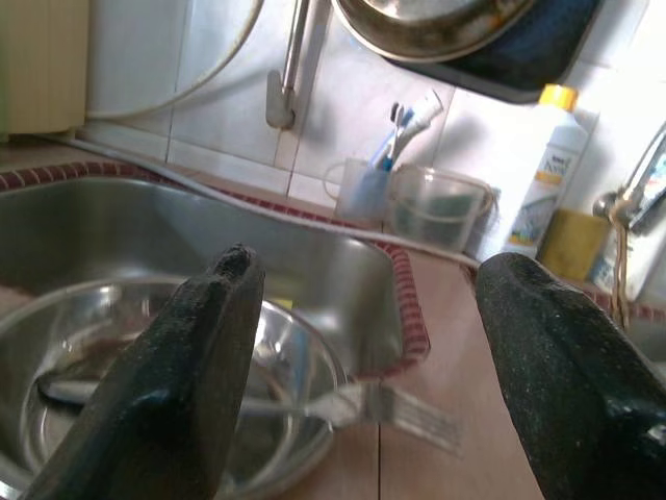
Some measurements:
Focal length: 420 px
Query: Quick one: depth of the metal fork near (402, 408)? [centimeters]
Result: About 19 centimeters
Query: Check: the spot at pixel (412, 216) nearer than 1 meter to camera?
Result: Yep
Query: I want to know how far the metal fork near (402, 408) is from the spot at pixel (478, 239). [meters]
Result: About 0.40 meters
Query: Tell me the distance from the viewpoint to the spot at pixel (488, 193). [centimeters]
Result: About 53 centimeters
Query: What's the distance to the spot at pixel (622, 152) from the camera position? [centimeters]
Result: About 58 centimeters
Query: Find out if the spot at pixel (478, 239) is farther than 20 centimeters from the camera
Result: Yep
